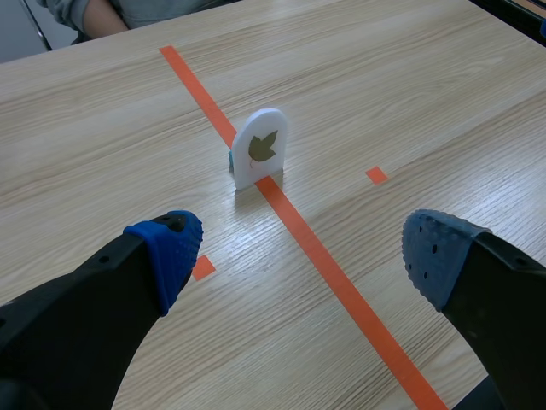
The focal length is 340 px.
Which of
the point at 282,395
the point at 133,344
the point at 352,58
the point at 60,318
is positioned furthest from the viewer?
the point at 352,58

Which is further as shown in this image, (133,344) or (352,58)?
(352,58)

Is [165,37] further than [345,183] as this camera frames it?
Yes

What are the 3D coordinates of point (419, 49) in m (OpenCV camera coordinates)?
(0.216, -0.244, 0.502)

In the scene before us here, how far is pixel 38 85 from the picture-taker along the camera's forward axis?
42.0 centimetres

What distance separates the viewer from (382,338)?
0.947 feet

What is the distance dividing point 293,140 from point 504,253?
331mm

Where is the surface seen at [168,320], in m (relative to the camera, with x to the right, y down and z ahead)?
(-0.093, 0.094, 0.288)

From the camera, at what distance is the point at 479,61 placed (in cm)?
49.6

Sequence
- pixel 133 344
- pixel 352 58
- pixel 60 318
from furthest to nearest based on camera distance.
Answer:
pixel 352 58 → pixel 133 344 → pixel 60 318

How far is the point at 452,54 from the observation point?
500mm

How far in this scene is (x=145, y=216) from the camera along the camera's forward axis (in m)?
0.337

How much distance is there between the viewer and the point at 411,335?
0.291m

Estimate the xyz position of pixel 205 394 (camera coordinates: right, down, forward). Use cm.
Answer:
(-5.6, 14.3, 26.1)

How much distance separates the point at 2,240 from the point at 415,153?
0.447 m

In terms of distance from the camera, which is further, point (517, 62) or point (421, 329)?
point (517, 62)

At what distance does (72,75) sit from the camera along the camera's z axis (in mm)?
434

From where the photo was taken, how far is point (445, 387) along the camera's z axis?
0.271m

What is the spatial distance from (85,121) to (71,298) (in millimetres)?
397

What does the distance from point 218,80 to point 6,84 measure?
266 mm

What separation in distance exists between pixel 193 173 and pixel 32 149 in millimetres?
184

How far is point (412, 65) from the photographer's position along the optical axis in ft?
1.583

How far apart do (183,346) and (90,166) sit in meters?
0.222
